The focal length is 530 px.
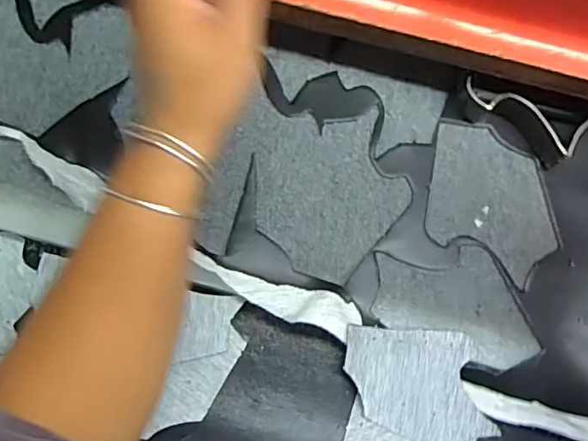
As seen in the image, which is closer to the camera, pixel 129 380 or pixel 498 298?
pixel 129 380

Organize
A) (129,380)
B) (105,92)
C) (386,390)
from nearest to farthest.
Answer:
1. (129,380)
2. (386,390)
3. (105,92)

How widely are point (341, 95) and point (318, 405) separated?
0.860ft

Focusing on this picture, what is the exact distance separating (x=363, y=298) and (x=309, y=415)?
11.0 cm

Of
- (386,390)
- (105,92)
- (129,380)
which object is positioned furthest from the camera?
(105,92)

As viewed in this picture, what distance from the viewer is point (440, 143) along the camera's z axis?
45.9 cm

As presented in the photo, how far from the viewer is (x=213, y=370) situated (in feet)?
1.436

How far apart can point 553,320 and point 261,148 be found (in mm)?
276

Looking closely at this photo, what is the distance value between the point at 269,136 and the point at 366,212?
0.336 ft

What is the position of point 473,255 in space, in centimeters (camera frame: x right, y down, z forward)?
(14.6, 3.0, 43.6)

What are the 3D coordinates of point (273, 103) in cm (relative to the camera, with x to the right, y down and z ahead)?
(-1.7, -9.5, 46.4)

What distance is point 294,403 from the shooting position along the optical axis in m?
0.435

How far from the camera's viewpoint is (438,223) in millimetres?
442

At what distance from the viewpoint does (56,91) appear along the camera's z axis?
0.463m

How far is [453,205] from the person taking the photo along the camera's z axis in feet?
1.464

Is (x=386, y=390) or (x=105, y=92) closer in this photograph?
(x=386, y=390)

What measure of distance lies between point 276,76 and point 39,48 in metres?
0.199

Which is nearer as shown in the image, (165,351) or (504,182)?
(165,351)

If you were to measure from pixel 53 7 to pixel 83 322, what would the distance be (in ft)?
1.043

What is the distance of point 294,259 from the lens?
17.03 inches

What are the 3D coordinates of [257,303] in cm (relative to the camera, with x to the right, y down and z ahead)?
(-2.9, 6.6, 41.8)

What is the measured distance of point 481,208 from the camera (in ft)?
1.463

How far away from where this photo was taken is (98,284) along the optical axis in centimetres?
28.8
